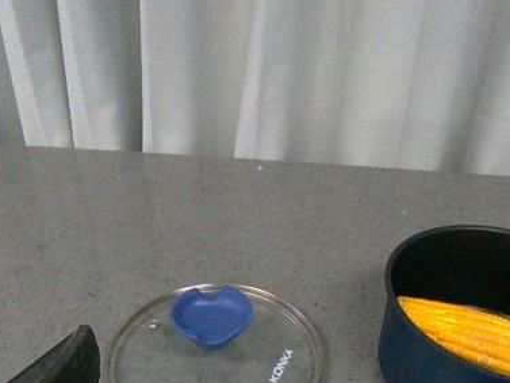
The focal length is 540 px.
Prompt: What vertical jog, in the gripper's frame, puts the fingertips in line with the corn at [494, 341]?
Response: Down: 6.8 in

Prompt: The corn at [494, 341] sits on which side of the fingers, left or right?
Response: Right

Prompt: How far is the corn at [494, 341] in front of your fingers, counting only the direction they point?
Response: 7.8 in

